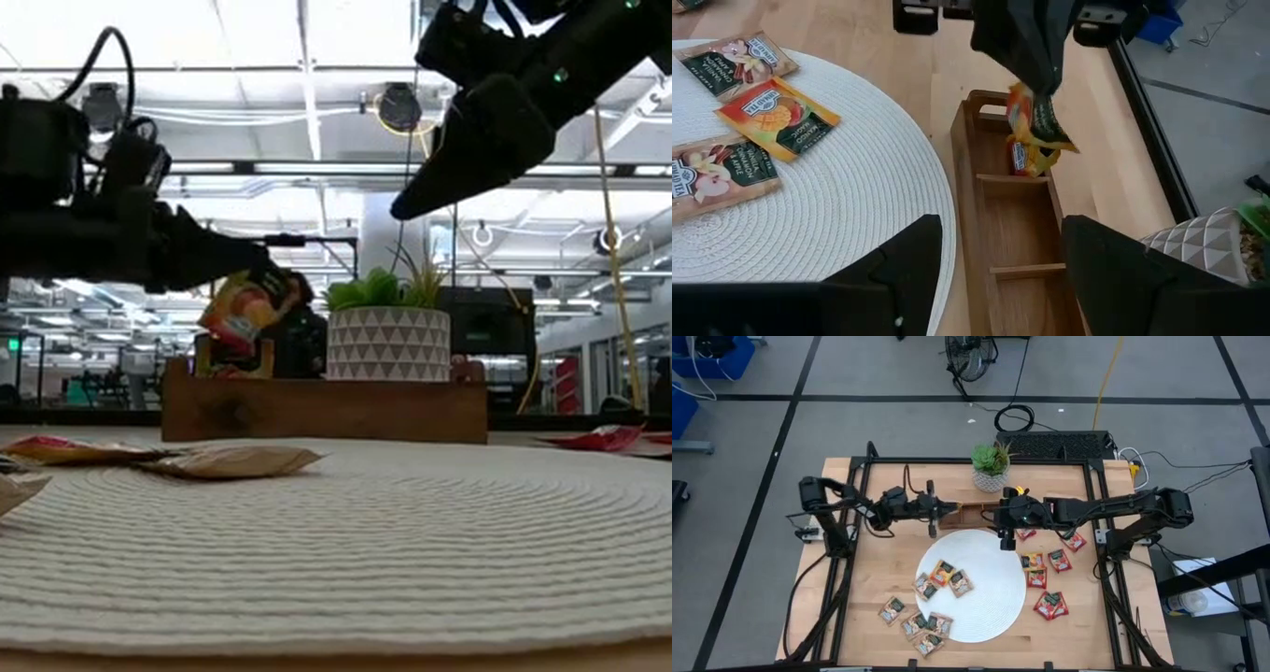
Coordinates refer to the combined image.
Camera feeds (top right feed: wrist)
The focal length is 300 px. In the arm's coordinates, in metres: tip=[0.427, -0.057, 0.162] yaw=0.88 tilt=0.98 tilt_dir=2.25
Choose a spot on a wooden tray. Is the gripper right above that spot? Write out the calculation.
Wooden tray: pixel (969, 215)
Where the gripper would land: (929, 302)
Offset right in the picture ≈ 0.024 m
Offset up in the picture ≈ 0.065 m
Picture right, in the arm's axes = (cos(yaw), sin(yaw)) = (cos(0.88), sin(0.88)) = (0.637, 0.771)
Picture up, in the arm's axes = (-sin(yaw), cos(yaw)) = (-0.771, 0.637)
Move = offset right * picture right + offset up * picture up = 0.024 * (0.637, 0.771) + 0.065 * (-0.771, 0.637) = (-0.035, 0.060) m
Goal = tip + move = (0.427, -0.057) + (-0.035, 0.060) = (0.392, 0.003) m
Distance to move = sqrt((-0.035)^2 + 0.060^2) = 0.069 m
Lined up (within 0.02 m)? 0.069 >= 0.02, so no
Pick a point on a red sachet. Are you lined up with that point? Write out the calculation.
Red sachet: pixel (1018, 159)
Where the gripper would land: (929, 302)
Offset right in the picture ≈ 0.074 m
Offset up in the picture ≈ 0.131 m
Picture right, in the arm's axes = (cos(yaw), sin(yaw)) = (cos(0.88), sin(0.88)) = (0.637, 0.771)
Picture up, in the arm's axes = (-sin(yaw), cos(yaw)) = (-0.771, 0.637)
Move = offset right * picture right + offset up * picture up = 0.074 * (0.637, 0.771) + 0.131 * (-0.771, 0.637) = (-0.054, 0.141) m
Goal = tip + move = (0.427, -0.057) + (-0.054, 0.141) = (0.373, 0.084) m
Distance to move = sqrt((-0.054)^2 + 0.141^2) = 0.151 m
Lined up (within 0.02 m)? 0.151 >= 0.02, so no
